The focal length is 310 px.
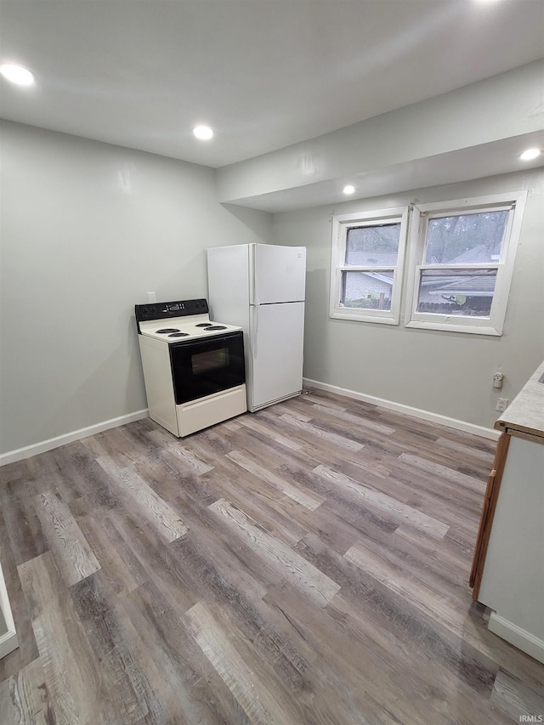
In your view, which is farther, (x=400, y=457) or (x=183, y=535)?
(x=400, y=457)

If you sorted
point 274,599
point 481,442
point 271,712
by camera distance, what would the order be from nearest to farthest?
point 271,712
point 274,599
point 481,442

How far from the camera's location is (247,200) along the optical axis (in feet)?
10.6

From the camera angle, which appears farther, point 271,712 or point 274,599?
point 274,599

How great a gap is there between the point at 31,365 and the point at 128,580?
185cm

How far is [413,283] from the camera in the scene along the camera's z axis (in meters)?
2.97

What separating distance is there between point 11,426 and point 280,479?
2.14 meters

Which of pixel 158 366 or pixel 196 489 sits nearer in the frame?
pixel 196 489

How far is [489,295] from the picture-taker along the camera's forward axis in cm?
262

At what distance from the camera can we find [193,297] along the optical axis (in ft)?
11.1

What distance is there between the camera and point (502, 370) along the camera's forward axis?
2.60 metres

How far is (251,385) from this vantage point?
3.22 meters

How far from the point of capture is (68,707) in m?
1.05

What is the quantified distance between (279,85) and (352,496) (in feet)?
8.40

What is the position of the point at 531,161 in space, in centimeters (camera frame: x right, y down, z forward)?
(178, -138, 212)

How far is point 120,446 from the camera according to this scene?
2.67m

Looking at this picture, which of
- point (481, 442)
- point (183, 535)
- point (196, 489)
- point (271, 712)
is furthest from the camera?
point (481, 442)

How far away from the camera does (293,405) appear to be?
3480 millimetres

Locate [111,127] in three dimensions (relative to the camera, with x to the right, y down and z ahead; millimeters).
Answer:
(-1183, -1733, 2279)

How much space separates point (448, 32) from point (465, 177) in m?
1.29

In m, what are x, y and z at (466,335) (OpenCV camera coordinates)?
(1.72, -0.24, 2.73)

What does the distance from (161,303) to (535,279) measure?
3209 millimetres

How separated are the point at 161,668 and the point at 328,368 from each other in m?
3.09
